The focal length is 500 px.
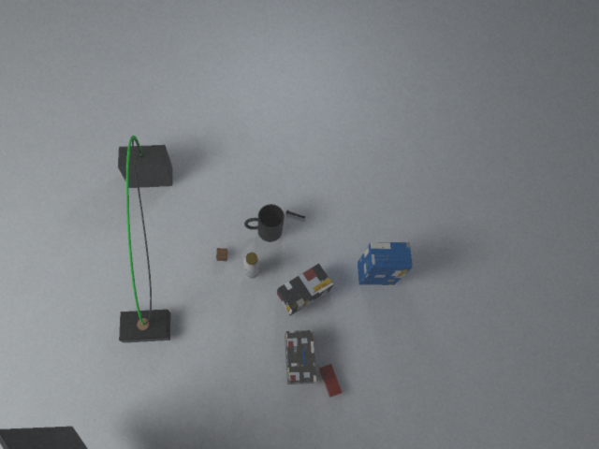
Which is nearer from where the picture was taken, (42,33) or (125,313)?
(125,313)

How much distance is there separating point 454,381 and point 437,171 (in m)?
0.60

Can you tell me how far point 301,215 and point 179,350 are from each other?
497mm

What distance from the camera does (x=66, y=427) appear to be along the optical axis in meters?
1.03

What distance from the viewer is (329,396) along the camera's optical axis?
1.24m

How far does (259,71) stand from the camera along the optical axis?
62.81 inches

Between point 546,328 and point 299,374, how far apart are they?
26.71 inches

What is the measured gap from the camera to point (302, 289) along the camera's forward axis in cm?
127.0

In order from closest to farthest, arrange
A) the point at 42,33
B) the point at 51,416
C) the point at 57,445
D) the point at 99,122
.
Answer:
the point at 57,445, the point at 51,416, the point at 99,122, the point at 42,33

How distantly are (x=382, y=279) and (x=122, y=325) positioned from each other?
676mm

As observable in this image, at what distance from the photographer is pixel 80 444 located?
103.9cm

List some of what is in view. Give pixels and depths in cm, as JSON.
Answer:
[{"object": "bottle", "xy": [252, 266], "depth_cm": 125.0}, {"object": "box", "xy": [384, 263], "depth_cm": 121.3}]

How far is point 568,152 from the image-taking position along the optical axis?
1574 millimetres

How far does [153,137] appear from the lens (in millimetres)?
1476

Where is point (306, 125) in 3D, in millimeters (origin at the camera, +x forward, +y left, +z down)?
(1535, -21, -304)

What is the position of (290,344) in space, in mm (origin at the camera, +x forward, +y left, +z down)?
(1216, 22, 294)

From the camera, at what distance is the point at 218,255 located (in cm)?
133.0
